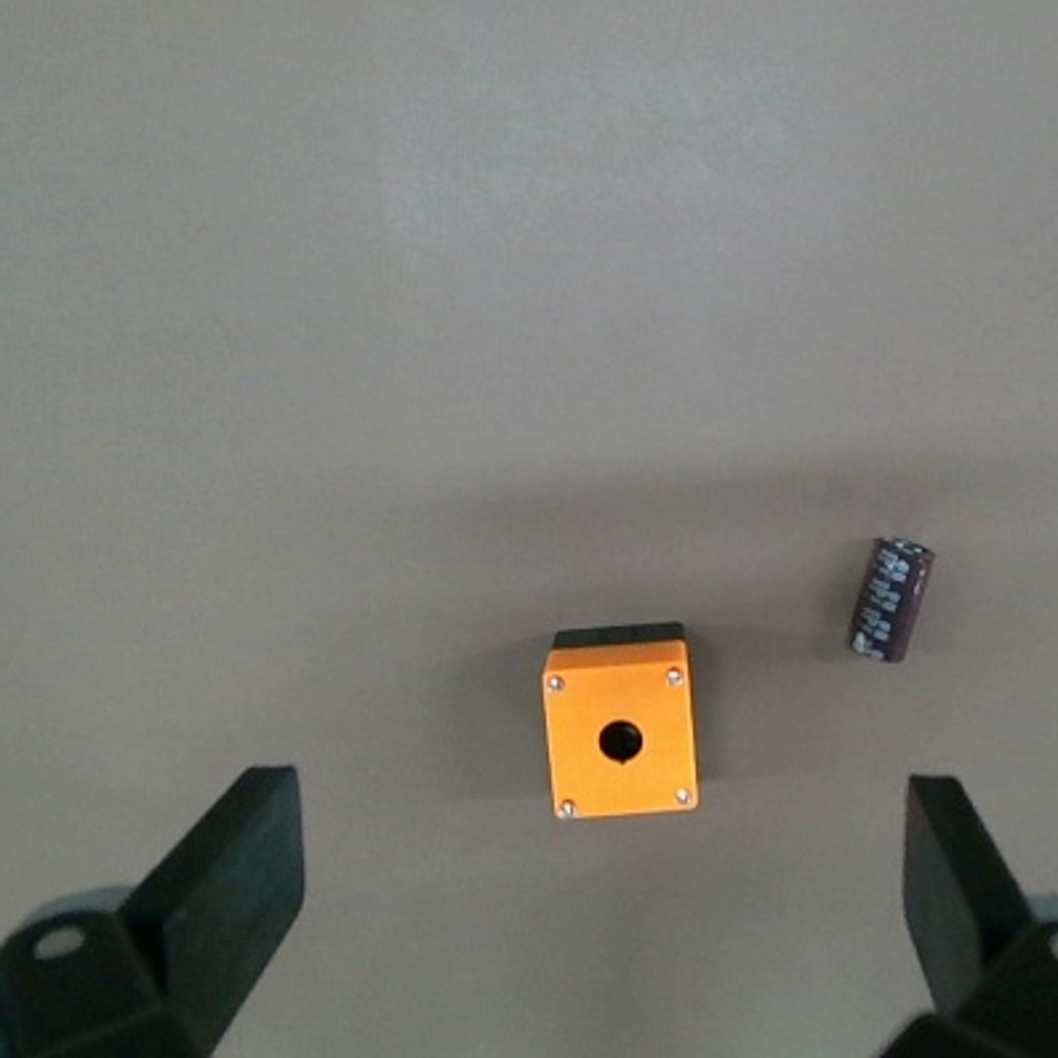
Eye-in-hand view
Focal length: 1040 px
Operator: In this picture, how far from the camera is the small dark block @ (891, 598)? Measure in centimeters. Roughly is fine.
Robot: The small dark block @ (891, 598) sits about 54 centimeters away.
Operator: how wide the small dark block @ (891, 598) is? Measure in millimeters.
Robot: Just about 34 millimeters.
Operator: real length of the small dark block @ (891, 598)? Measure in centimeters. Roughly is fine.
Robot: It comes to about 6 centimeters.
